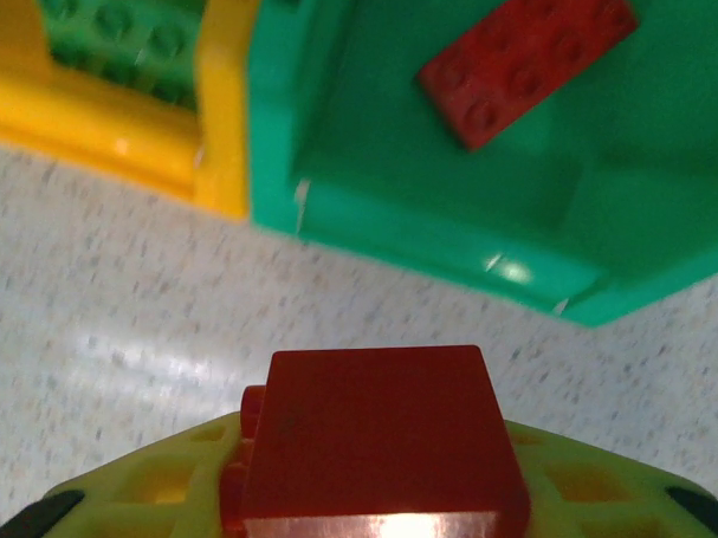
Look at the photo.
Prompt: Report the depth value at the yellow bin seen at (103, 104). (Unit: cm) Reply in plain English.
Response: From the lens, the yellow bin seen at (103, 104) is about 13 centimeters away.

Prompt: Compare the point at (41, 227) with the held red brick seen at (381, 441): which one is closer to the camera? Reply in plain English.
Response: Between the held red brick seen at (381, 441) and the point at (41, 227), the nearer to the camera turns out to be the held red brick seen at (381, 441).

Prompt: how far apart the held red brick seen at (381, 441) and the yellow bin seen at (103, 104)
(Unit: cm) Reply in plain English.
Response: The yellow bin seen at (103, 104) lies at a distance from the held red brick seen at (381, 441) of about 12 centimeters.

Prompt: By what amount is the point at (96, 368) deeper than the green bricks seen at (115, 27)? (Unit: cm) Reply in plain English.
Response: Depth-wise, the point at (96, 368) exceeds the green bricks seen at (115, 27) by 6 centimeters.

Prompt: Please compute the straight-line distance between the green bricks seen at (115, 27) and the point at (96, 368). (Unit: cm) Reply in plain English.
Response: The estimated distance from the point at (96, 368) to the green bricks seen at (115, 27) is 13 centimeters.

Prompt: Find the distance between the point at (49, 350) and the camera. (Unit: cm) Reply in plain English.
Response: From the viewpoint of this photo, the point at (49, 350) is 19 centimeters away.

